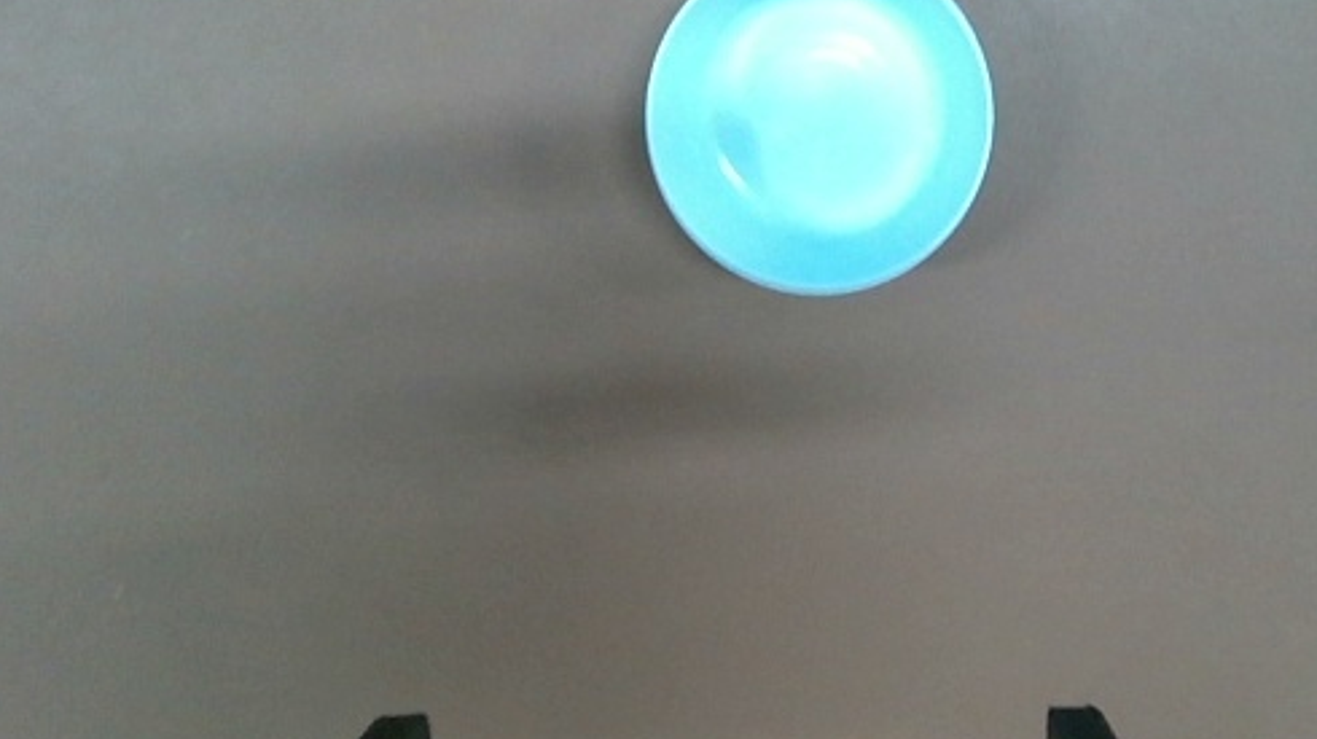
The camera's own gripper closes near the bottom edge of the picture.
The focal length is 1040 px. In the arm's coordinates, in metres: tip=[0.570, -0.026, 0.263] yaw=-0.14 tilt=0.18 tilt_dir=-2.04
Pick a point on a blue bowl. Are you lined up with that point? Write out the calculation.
Blue bowl: pixel (818, 84)
Spot straight below the gripper: (814, 313)
Gap right in the picture: about 0.003 m
Gap up in the picture: about 0.089 m
Picture right, in the arm's axes = (cos(yaw), sin(yaw)) = (cos(-0.14), sin(-0.14)) = (0.990, -0.140)
Picture up, in the arm's axes = (-sin(yaw), cos(yaw)) = (0.140, 0.990)
Move = gap right * picture right + gap up * picture up = 0.003 * (0.990, -0.140) + 0.089 * (0.140, 0.990) = (0.015, 0.088) m
Target = tip + move = (0.570, -0.026) + (0.015, 0.088) = (0.585, 0.062) m
Length of the move = sqrt(0.015^2 + 0.088^2) = 0.089 m
Lined up (within 0.02 m)? 0.089 >= 0.02, so no
